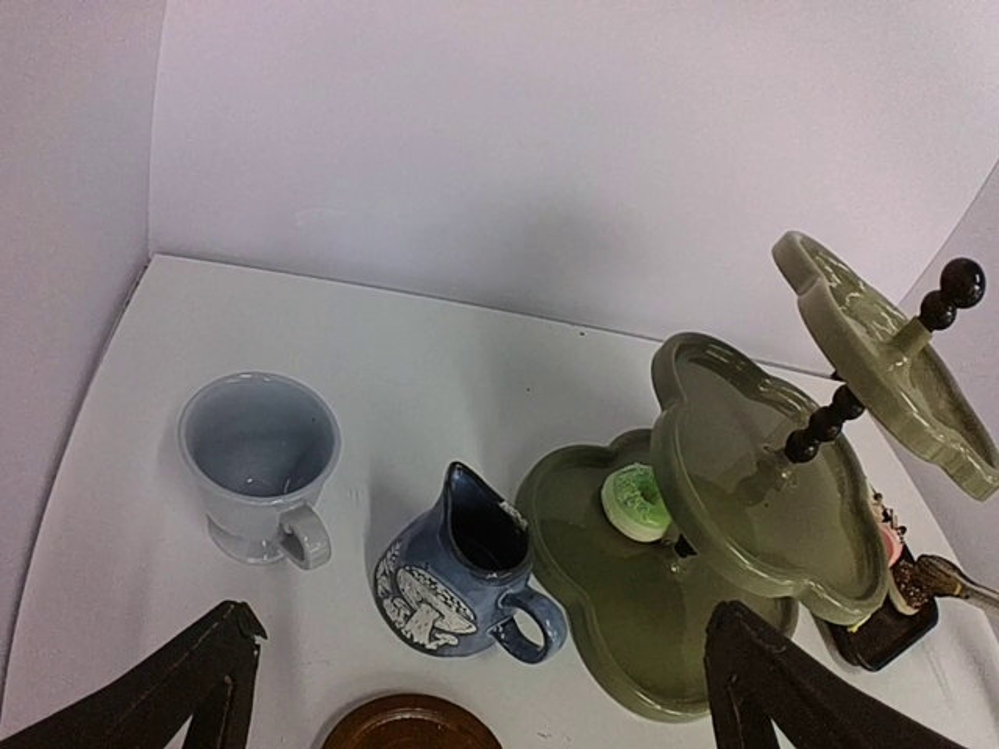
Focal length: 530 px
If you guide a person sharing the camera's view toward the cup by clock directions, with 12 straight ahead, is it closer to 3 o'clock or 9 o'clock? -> 9 o'clock
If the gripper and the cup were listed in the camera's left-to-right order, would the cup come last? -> no
